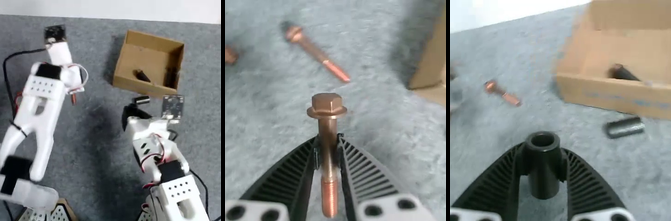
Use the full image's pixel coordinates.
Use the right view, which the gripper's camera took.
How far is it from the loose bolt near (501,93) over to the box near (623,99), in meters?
0.194 meters.
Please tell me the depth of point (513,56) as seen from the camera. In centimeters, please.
38.0 centimeters.
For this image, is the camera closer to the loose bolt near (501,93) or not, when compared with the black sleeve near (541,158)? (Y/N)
N.
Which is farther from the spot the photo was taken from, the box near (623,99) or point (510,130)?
Point (510,130).
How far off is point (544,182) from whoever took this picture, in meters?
0.116 meters.
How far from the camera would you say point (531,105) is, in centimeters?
29.7 centimeters.
